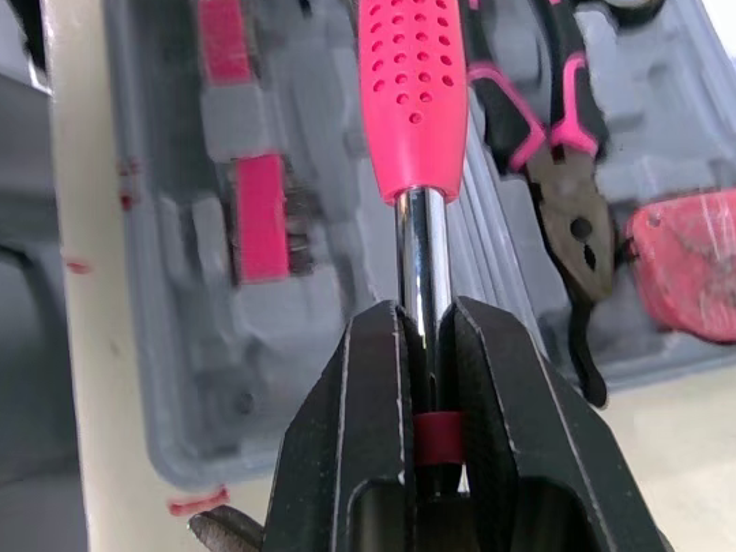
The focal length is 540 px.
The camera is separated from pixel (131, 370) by 18.5 centimetres.
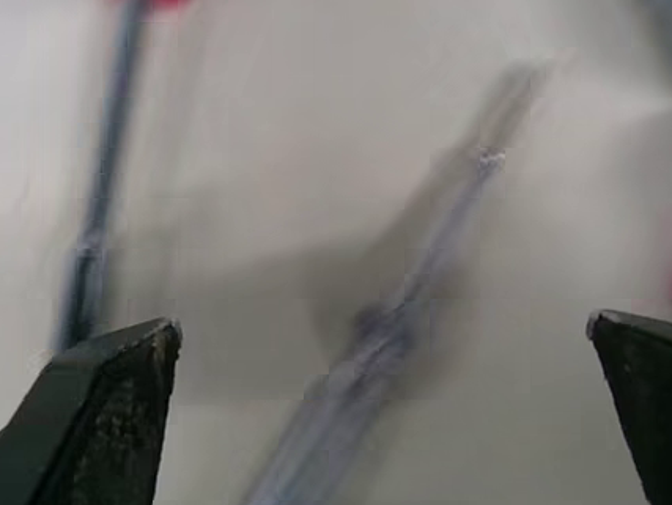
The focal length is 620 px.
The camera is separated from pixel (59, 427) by 6.3 centimetres.
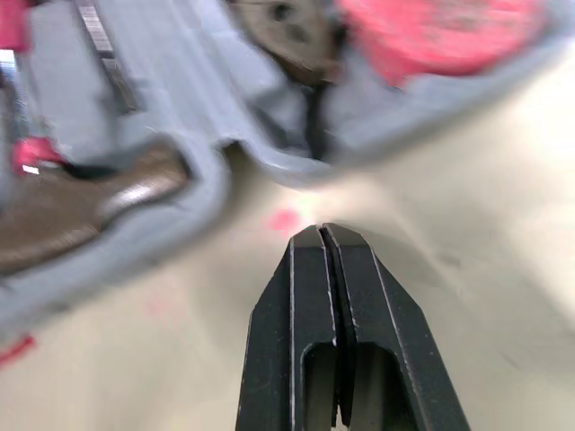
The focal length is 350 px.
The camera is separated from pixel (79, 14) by 11.9 centimetres.
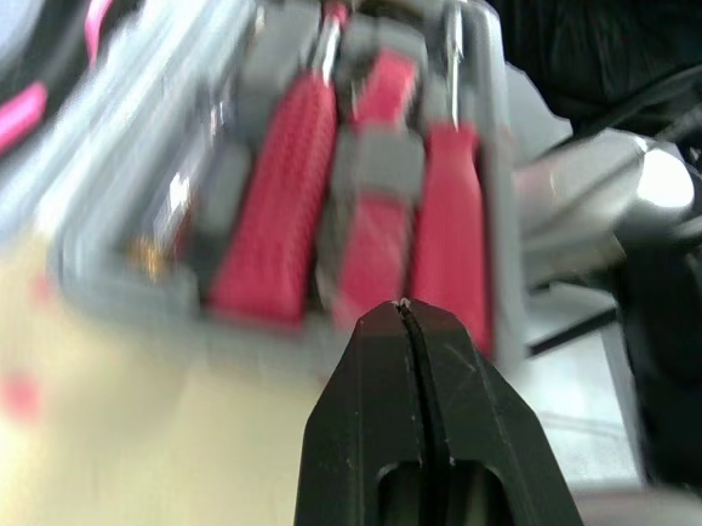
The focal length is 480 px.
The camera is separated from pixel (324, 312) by 12.3 centimetres.
